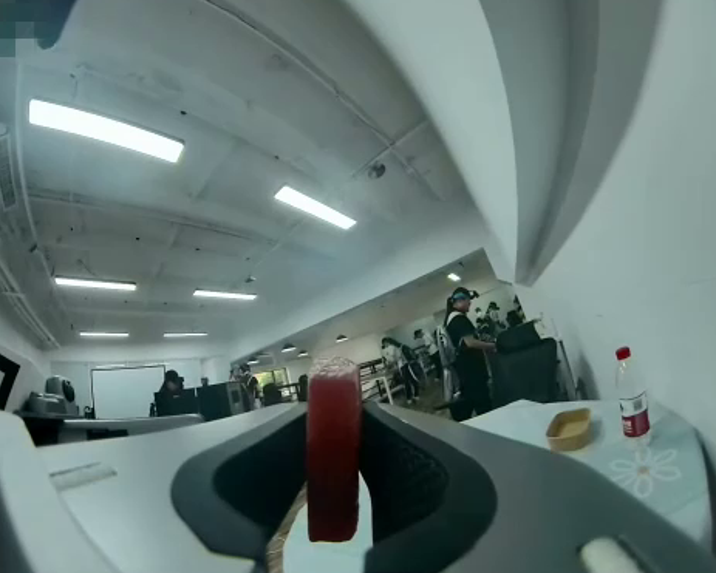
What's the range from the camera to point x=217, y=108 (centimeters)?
157.5 cm
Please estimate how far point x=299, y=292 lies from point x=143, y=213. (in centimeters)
358.2 cm
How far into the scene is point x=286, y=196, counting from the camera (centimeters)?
226.7 cm
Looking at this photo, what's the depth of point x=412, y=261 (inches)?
152.3 in
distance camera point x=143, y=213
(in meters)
2.427 m
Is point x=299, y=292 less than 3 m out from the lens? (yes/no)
No
